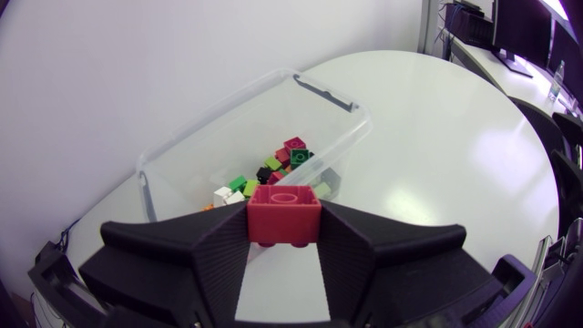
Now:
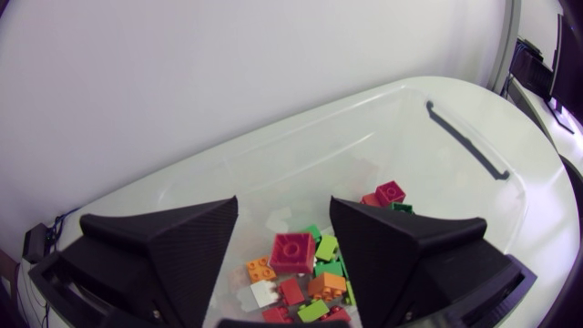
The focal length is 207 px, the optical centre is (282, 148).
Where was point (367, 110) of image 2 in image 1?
[249, 91]
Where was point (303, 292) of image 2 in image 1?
hidden
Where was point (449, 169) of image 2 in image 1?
[322, 116]
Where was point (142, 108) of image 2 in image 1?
[121, 123]
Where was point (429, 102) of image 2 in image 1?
[295, 75]
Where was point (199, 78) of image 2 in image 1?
[157, 94]
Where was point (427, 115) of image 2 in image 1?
[296, 83]
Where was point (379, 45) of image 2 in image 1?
[295, 38]
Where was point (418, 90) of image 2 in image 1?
[288, 69]
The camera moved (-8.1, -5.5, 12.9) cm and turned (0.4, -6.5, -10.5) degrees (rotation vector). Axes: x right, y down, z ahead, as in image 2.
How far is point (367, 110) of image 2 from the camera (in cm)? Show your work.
Same point in image 1: (249, 91)
Lens distortion: too large to triangulate
Estimated depth ≈ 18.3 cm
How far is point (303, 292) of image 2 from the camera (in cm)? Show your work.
Same point in image 1: hidden, so can't triangulate
Estimated depth ≈ 20.5 cm
